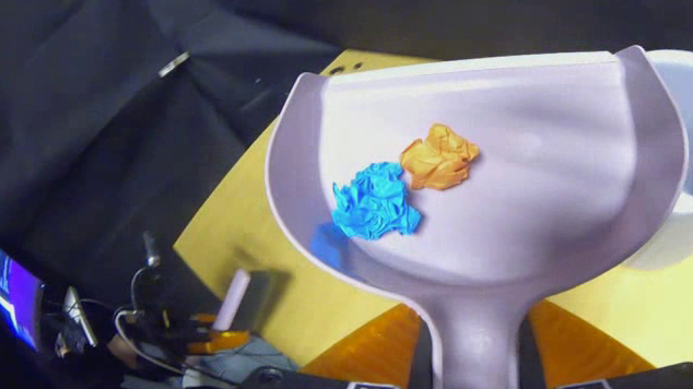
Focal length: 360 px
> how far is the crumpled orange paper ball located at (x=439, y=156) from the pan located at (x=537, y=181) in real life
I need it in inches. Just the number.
2.0
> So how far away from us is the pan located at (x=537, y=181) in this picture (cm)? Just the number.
15.0
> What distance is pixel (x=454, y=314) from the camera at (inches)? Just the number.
4.5
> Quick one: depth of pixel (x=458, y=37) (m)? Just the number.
0.453
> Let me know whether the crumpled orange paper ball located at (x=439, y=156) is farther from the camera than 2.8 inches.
Yes.
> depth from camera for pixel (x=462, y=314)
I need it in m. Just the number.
0.113
